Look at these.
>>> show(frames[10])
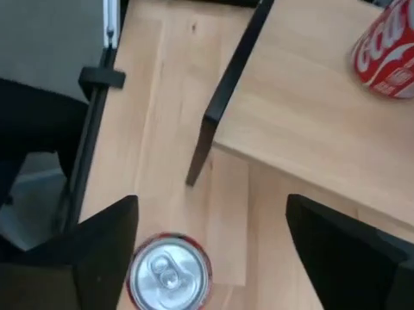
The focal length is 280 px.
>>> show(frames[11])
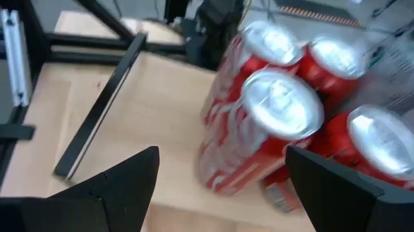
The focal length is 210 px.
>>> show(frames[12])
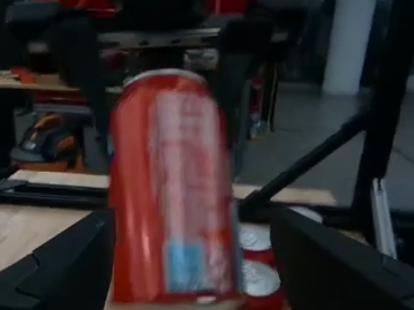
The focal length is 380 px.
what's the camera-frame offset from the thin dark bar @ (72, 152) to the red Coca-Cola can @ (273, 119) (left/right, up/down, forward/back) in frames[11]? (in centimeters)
right 14.8 cm, up 2.7 cm, back 4.5 cm

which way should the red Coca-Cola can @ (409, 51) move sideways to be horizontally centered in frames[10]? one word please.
left

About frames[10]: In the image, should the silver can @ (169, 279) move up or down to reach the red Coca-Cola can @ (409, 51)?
up

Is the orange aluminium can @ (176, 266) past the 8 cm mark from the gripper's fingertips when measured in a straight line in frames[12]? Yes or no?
no

